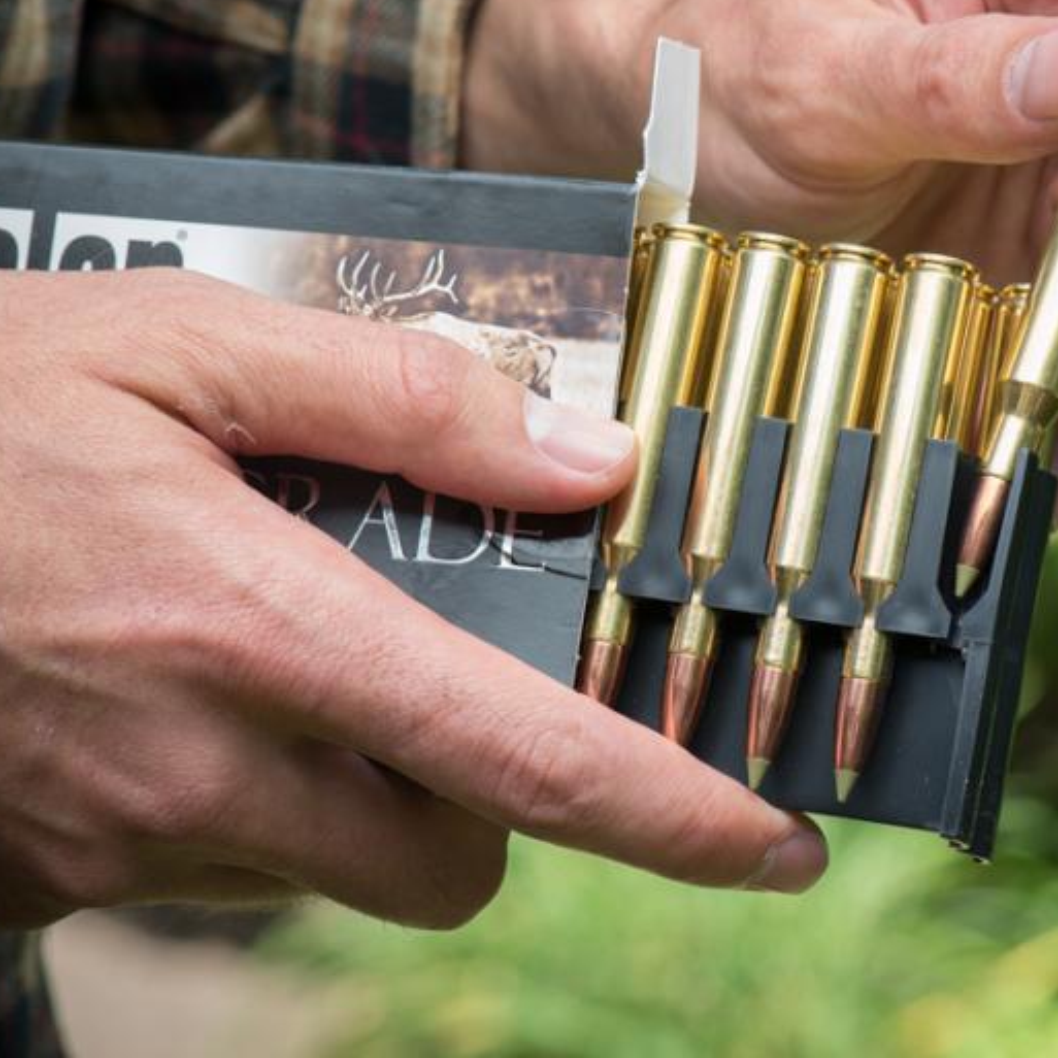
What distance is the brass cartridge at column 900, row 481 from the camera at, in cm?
40.9
